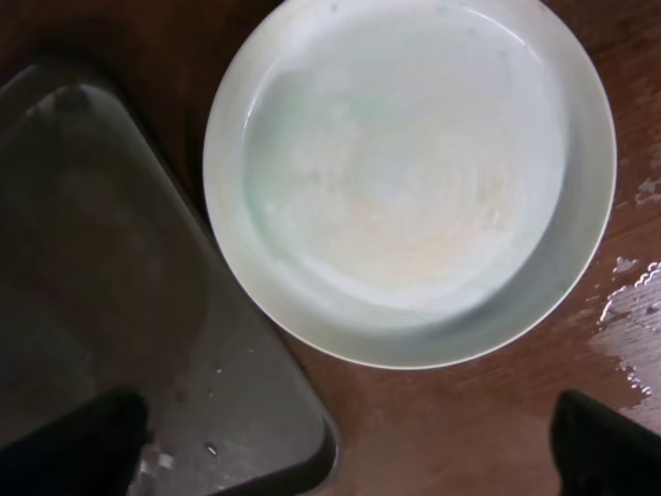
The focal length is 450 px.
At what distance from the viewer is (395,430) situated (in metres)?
0.28

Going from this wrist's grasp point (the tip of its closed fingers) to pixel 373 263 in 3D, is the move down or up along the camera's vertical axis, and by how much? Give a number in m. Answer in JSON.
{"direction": "up", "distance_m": 0.026}

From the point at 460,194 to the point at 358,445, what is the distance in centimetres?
17.3

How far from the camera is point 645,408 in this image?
0.24 meters

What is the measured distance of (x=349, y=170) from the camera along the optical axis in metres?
0.23

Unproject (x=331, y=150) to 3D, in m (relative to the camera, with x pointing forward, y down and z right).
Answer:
(0.229, -0.050, 0.001)

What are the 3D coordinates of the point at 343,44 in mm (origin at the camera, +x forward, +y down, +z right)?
(211, -96, 6)

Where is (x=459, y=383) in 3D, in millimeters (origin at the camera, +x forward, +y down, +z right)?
(260, 80, 76)

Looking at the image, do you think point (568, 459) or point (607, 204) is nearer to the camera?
point (568, 459)

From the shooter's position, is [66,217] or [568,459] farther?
[66,217]

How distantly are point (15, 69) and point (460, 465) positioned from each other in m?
0.35

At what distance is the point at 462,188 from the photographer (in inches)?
8.75

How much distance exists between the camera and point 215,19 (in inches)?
8.96

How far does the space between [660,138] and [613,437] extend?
19.0cm

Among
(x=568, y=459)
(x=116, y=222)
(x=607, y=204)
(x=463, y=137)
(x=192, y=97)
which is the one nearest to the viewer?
(x=568, y=459)

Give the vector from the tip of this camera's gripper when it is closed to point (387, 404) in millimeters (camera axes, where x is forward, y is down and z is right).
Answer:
(178, 61, 32)

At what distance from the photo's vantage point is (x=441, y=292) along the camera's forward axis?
0.787ft

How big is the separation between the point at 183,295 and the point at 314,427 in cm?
11.8

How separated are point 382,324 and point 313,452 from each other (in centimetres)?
10.9

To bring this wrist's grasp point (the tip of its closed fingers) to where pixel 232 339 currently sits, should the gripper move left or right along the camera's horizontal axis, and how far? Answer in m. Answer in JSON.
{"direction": "left", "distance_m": 0.064}

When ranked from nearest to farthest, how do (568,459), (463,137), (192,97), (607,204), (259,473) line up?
(568,459), (607,204), (463,137), (192,97), (259,473)

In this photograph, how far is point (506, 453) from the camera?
10.54 inches

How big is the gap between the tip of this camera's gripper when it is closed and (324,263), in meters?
0.15

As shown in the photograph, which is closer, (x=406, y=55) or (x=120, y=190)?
(x=406, y=55)

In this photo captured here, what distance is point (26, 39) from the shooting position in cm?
25.0

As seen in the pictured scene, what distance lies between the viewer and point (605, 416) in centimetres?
7.6

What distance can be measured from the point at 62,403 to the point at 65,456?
0.30 meters
